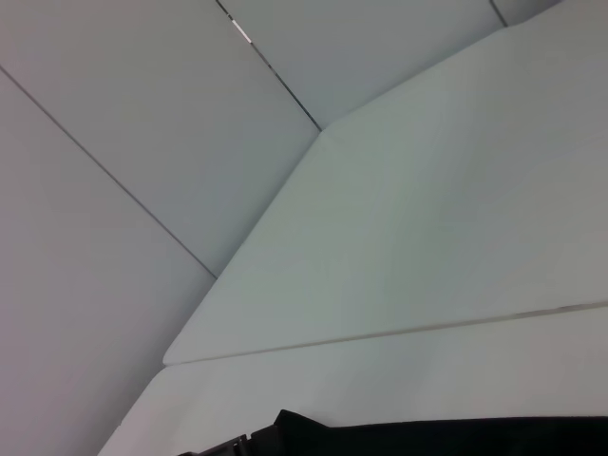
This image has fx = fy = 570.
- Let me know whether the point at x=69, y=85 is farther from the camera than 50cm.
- yes
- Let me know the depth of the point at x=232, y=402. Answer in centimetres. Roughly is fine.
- 59cm or so.
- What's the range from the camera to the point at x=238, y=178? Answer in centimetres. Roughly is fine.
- The camera is 100cm from the point at x=238, y=178.
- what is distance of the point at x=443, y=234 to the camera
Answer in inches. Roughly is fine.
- 22in, roughly.
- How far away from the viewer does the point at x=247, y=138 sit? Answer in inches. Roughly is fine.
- Its depth is about 40in.
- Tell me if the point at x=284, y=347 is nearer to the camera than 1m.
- yes
